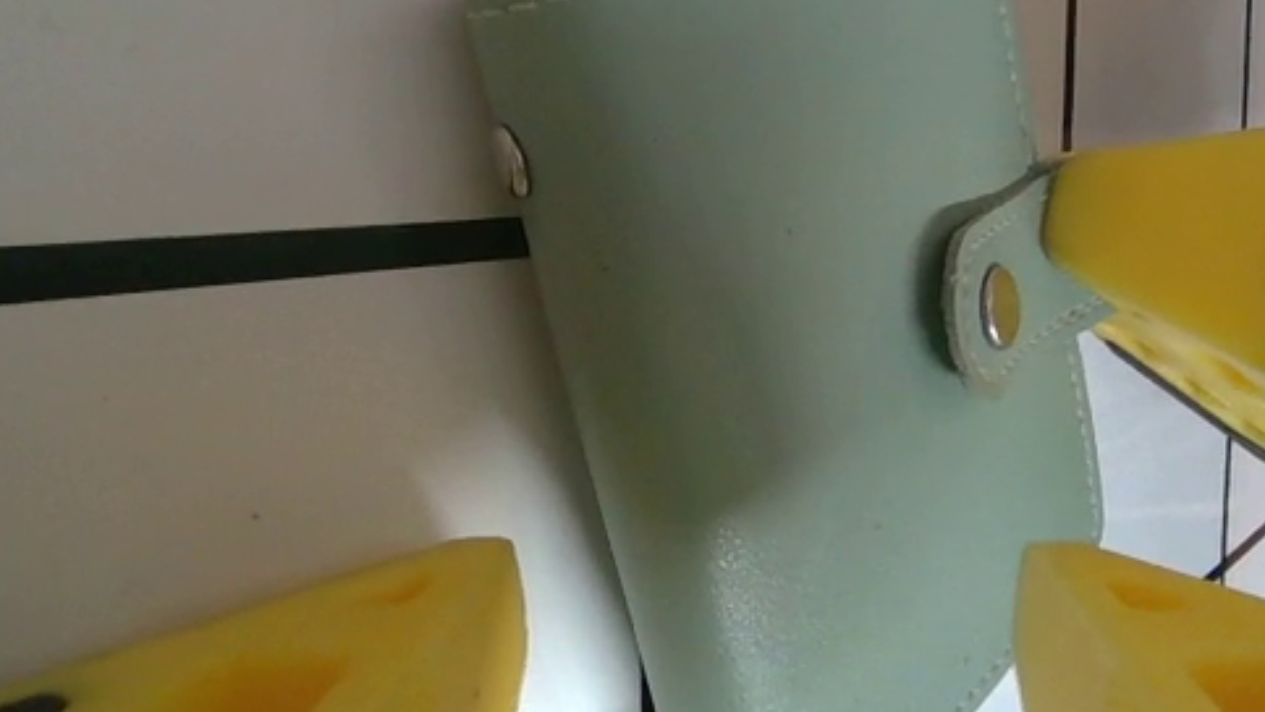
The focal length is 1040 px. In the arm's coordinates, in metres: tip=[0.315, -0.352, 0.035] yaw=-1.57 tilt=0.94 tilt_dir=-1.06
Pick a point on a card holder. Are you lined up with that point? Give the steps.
Card holder: pixel (784, 362)
Where the gripper would land if lowered straight down: (704, 564)
Gap right in the picture ~ 0.009 m
Gap up in the picture ~ 0.019 m
Picture right, in the arm's axes = (cos(yaw), sin(yaw)) = (cos(-1.57), sin(-1.57)) = (0.001, -1.000)
Picture up, in the arm's axes = (-sin(yaw), cos(yaw)) = (1.000, 0.001)
Move = gap right * picture right + gap up * picture up = 0.009 * (0.001, -1.000) + 0.019 * (1.000, 0.001) = (0.019, -0.009) m
New position = tip + move = (0.315, -0.352) + (0.019, -0.009) = (0.334, -0.361) m
Length of the move = sqrt(0.019**2 + (-0.009)**2) = 0.021 m
Lined up (within 0.02 m)? 0.021 >= 0.02, so no
